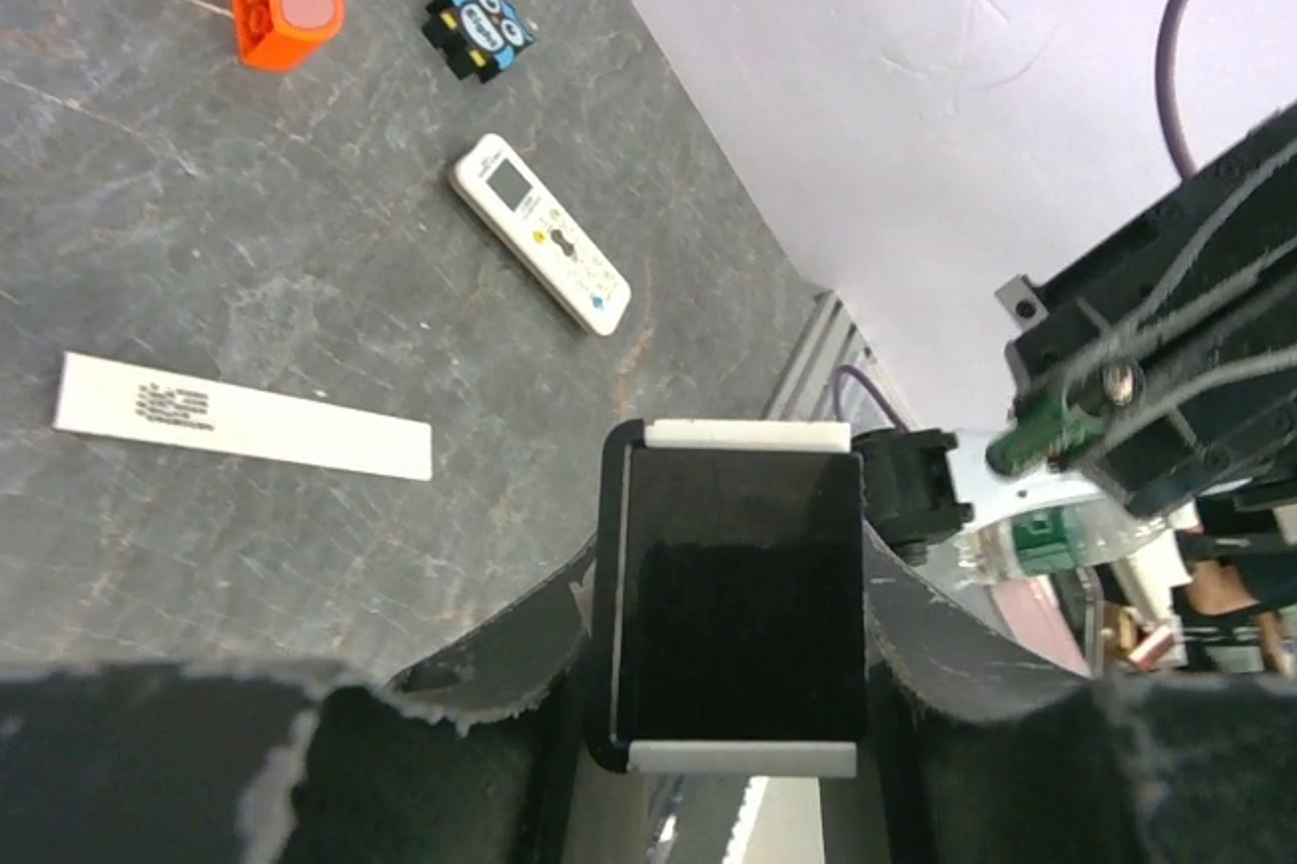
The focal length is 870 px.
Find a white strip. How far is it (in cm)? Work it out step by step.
Location: (140, 404)
Opposite edges: (61, 390), (429, 451)
Size in pixels = sqrt((429 - 61)^2 + (451 - 390)^2) = 373 px
Actual size ≈ 14.7 cm
Depth = focal length * actual size / size in pixels = 870 * 14.7 / 373 = 34.3 cm
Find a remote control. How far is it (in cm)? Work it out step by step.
Location: (497, 184)
Opposite edges: (468, 152), (621, 318)
Size in pixels = sqrt((621 - 468)^2 + (318 - 152)^2) = 226 px
Actual size ≈ 13.1 cm
Depth = focal length * actual size / size in pixels = 870 * 13.1 / 226 = 50.4 cm
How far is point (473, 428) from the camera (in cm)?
44.9
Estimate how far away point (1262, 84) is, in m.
0.65
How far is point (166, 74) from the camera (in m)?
0.37
